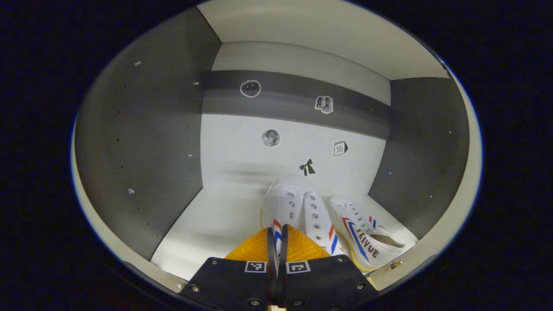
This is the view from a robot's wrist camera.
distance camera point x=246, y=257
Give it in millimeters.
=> about 68mm
